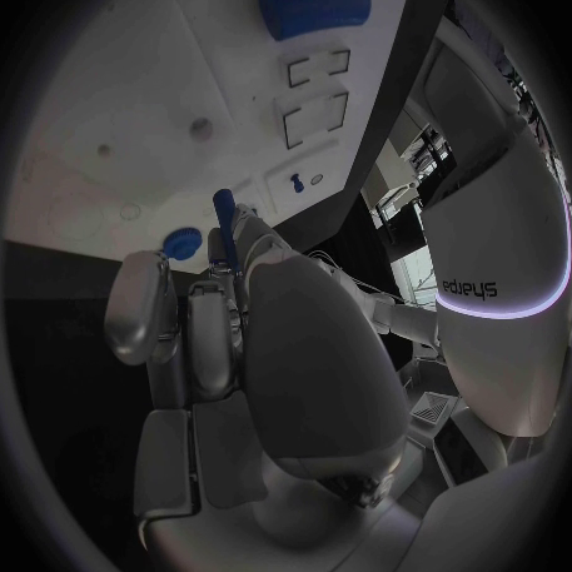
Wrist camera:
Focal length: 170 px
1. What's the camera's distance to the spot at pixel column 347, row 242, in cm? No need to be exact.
about 149 centimetres
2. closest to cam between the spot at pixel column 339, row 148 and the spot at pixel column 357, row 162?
the spot at pixel column 339, row 148
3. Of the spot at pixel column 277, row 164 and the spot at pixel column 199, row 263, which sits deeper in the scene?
the spot at pixel column 199, row 263
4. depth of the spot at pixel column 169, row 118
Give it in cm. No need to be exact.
about 7 centimetres
